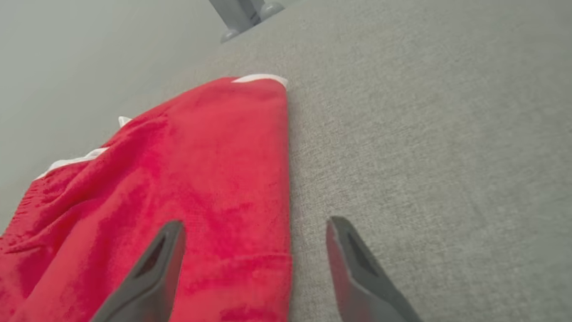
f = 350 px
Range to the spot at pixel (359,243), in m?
0.095 m.
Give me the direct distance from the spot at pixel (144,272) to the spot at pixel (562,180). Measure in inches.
~5.1 in
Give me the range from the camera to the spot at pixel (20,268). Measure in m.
The spot at pixel (20,268) sits about 0.149 m away.
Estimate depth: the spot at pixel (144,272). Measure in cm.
Around 8.1 cm.
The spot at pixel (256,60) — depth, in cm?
Approximately 25.6 cm.
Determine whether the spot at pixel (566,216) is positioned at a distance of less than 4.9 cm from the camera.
no
